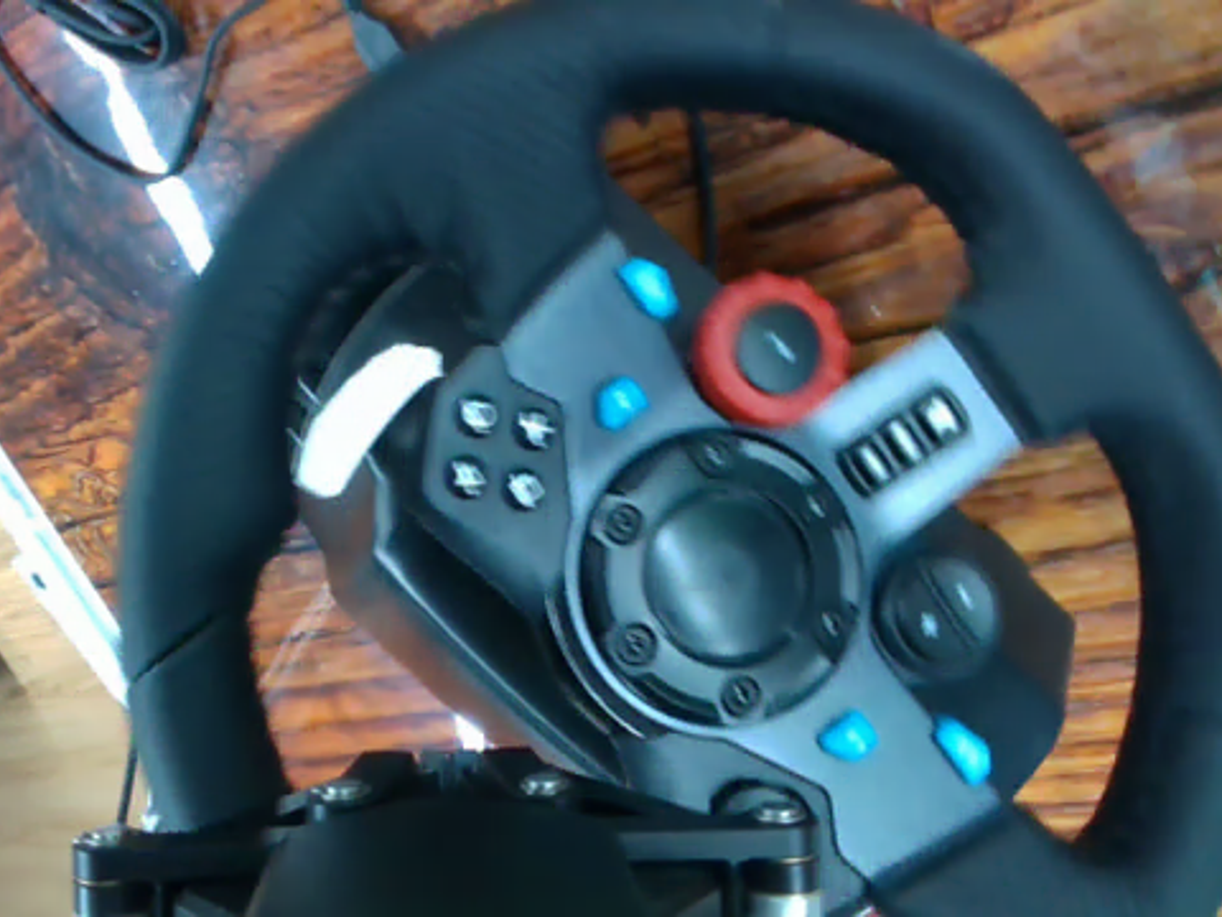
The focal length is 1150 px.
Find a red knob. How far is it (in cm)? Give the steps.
Pixel: (767, 342)
Opposite edges: (711, 406), (819, 298)
Size in the image = sqrt((819 - 711)^2 + (406 - 298)^2) = 153 px
Real size ≈ 3.2 cm
Distance from the camera = focal length * real size / size in the image = 1150 * 3.2 / 153 = 24.1 cm
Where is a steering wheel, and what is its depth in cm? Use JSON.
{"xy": [446, 169], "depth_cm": 25.3}
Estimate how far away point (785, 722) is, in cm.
27.4
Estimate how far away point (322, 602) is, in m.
0.564
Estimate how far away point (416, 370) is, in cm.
26.2
